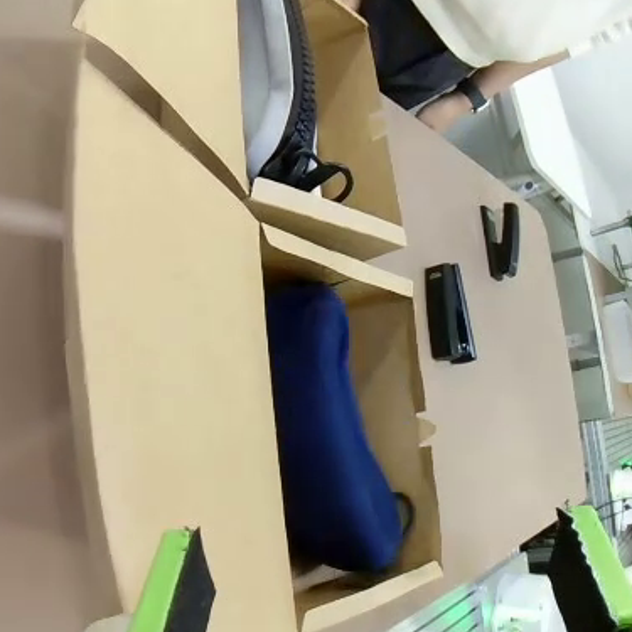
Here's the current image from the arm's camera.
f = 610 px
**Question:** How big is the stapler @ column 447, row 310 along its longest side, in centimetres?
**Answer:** ~12.0cm

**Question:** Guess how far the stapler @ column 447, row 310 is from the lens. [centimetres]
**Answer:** ~70.9cm

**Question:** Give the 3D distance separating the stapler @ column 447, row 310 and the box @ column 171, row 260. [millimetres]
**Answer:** ~507mm

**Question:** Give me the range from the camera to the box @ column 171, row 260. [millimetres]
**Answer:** ~240mm

